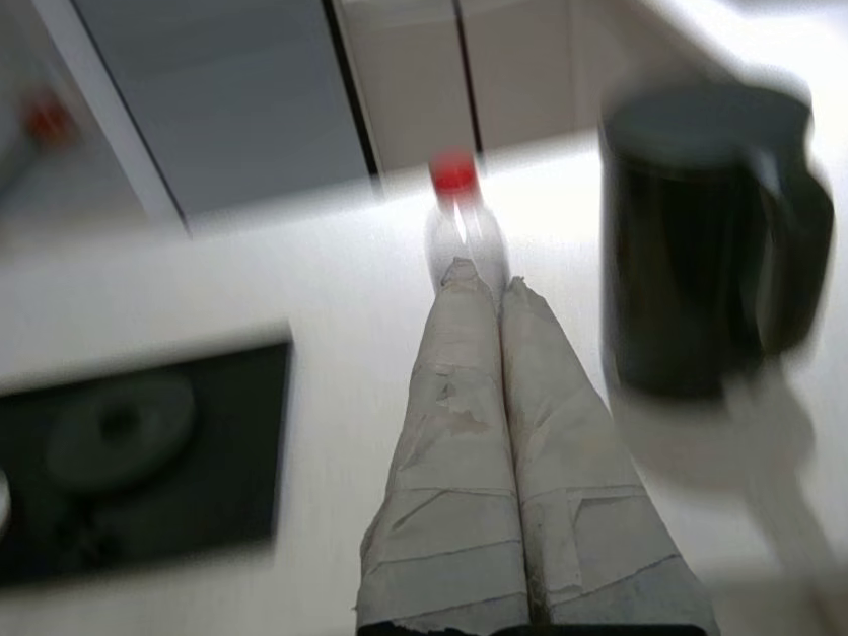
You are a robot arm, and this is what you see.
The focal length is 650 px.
<question>If the bottle @ (465, 234) slid steadily rightward across the picture while the black mug stayed put, would their side-to-side gap shrink at first? Format: JSON</question>
<answer>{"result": "yes"}</answer>
<question>If the black mug were spun around to face directly away from the bottle @ (465, 234), which side of the picture would it be facing, left or right? Format: JSON</question>
<answer>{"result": "right"}</answer>
